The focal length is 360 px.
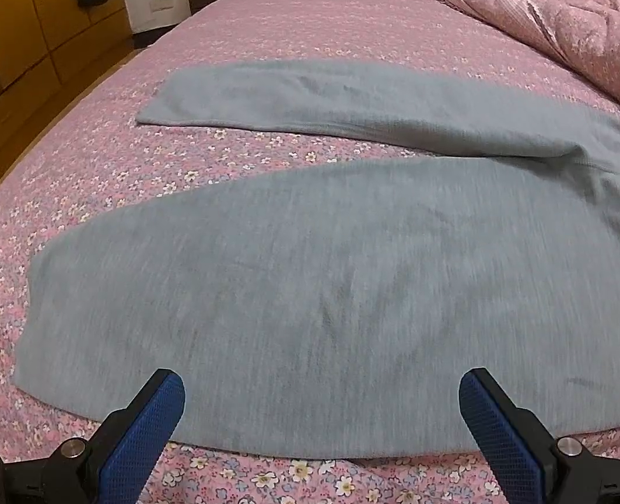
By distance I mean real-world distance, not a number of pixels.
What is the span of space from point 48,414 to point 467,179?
1.004ft

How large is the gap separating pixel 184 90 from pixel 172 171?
16.2cm

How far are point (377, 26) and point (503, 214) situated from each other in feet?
1.580

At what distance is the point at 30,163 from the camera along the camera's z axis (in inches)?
12.76

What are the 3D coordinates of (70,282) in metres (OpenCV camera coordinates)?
(-0.155, 0.017, 0.194)

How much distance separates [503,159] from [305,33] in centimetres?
40.8

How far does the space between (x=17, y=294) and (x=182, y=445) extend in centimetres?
17.6

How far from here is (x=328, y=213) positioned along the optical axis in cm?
21.2

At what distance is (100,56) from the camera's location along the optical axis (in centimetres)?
166.1

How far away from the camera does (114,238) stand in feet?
0.699

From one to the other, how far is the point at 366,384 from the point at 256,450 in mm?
59

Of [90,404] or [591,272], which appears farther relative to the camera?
[591,272]

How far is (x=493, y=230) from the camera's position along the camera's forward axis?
202mm

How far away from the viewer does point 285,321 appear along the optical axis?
0.174m

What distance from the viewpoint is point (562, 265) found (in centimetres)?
18.4

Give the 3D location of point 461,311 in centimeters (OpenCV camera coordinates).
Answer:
(7.8, 3.0, 17.2)

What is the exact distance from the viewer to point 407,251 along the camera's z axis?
0.195m

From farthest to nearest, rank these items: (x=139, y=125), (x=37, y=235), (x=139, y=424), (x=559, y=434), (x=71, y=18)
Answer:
(x=71, y=18) → (x=139, y=125) → (x=37, y=235) → (x=559, y=434) → (x=139, y=424)

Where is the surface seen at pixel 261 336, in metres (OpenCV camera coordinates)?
(-0.024, 0.041, 0.171)

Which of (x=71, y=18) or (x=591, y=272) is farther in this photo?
(x=71, y=18)

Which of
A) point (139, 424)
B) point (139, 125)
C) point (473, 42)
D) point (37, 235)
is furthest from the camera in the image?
point (473, 42)

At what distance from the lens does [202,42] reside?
51.6 centimetres
